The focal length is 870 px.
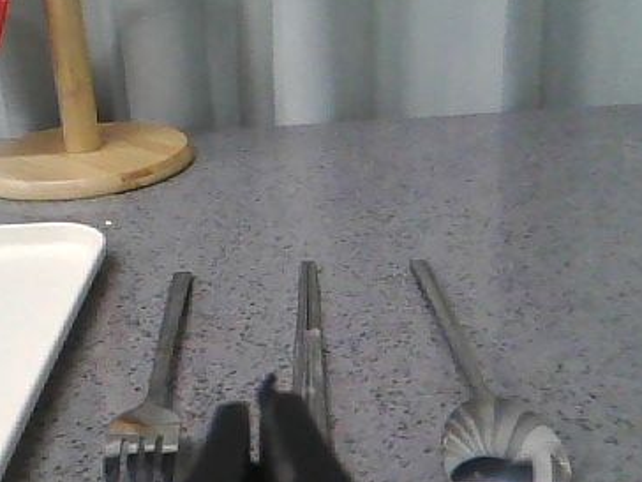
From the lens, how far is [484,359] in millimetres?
341

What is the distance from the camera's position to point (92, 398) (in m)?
0.32

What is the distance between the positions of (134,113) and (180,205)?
19.1 centimetres

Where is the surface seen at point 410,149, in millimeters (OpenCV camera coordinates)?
(61, -63, 602)

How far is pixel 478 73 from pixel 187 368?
0.42 meters

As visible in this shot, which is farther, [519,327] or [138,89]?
[138,89]

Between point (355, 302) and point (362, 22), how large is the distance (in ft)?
1.10

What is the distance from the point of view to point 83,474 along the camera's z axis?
278mm

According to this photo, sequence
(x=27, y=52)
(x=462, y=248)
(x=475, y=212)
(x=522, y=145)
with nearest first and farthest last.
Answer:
(x=462, y=248) < (x=475, y=212) < (x=522, y=145) < (x=27, y=52)

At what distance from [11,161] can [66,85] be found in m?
0.06

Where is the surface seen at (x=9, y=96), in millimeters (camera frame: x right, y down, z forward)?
(-244, -114, 664)

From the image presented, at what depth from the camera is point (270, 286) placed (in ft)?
1.33

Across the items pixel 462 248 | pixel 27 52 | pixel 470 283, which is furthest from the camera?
pixel 27 52

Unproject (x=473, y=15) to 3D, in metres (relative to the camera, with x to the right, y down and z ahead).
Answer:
(0.112, -0.168, 0.656)

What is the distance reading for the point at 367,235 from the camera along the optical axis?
18.06 inches

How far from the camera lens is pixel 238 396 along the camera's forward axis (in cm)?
32.0

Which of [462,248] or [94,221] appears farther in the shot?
[94,221]

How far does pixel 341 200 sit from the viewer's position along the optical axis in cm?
51.2

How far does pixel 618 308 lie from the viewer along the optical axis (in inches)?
14.86

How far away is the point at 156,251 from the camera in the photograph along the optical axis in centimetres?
44.8

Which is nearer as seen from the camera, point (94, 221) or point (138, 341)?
point (138, 341)

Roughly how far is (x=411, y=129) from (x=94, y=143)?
23.2 centimetres

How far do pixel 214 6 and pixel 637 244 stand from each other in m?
0.36
